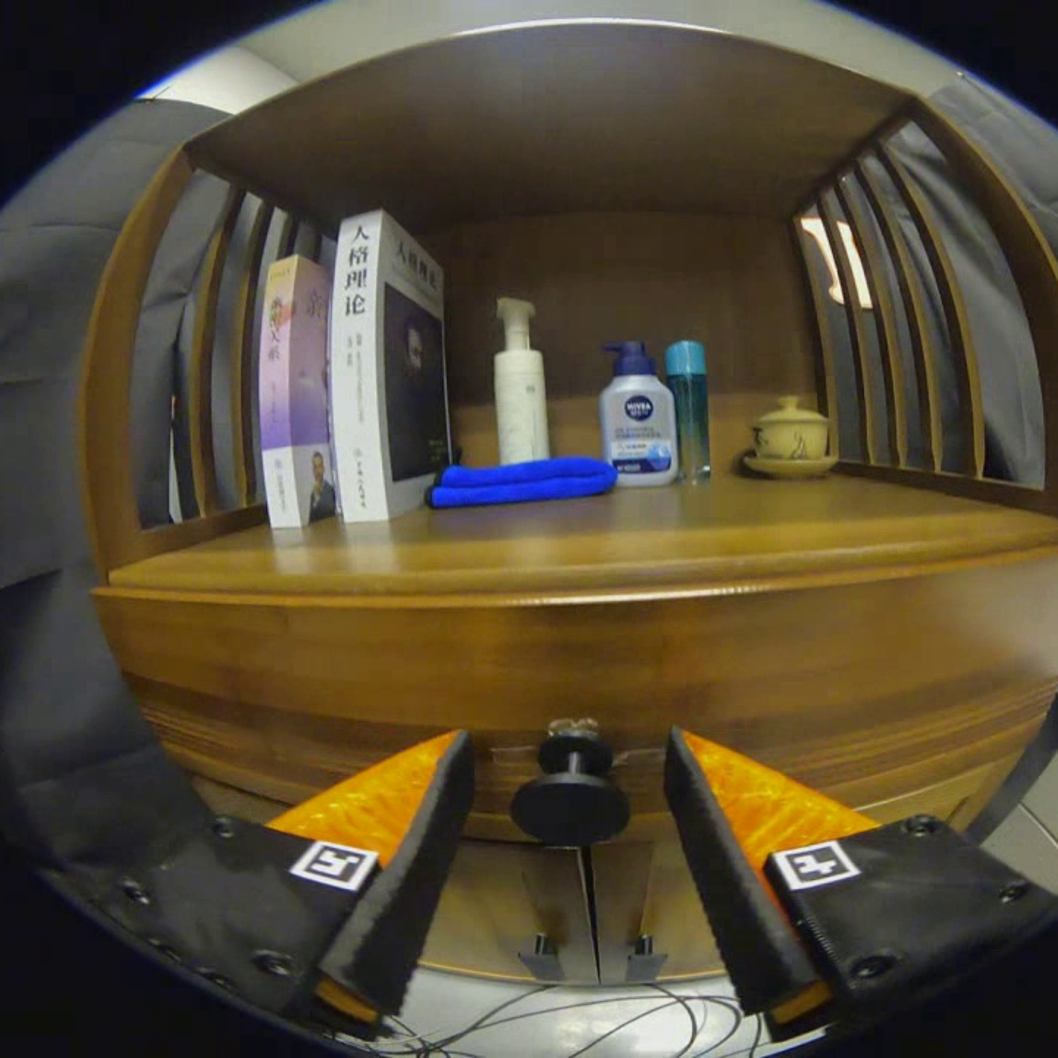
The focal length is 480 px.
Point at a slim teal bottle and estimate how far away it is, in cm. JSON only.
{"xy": [682, 354], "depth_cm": 37.6}
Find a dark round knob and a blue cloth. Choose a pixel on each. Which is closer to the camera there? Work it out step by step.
Dark round knob: at (565, 805), depth ~ 12.4 cm
Blue cloth: at (545, 479), depth ~ 34.1 cm
Depths: 12.4 < 34.1
Closer to the camera: dark round knob
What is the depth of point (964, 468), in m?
0.254
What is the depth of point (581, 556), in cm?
17.6
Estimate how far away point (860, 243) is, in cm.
29.4
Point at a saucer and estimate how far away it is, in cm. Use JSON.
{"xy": [786, 468], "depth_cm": 38.4}
